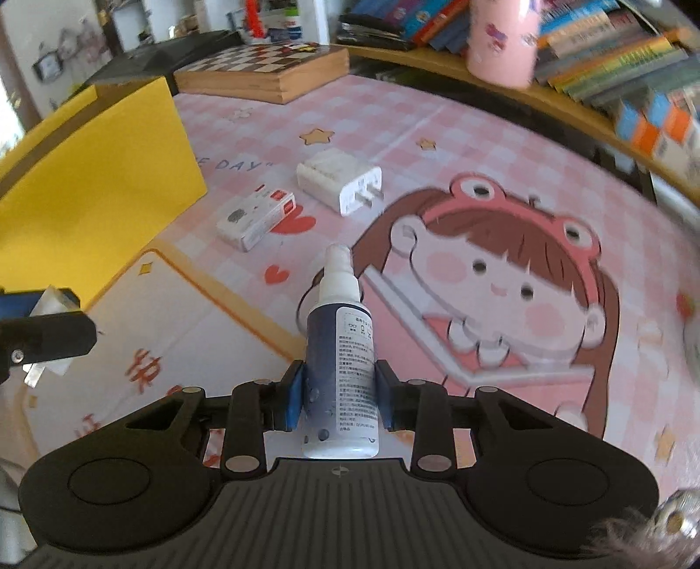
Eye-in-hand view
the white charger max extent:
0.063 m.
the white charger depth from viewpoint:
0.217 m.
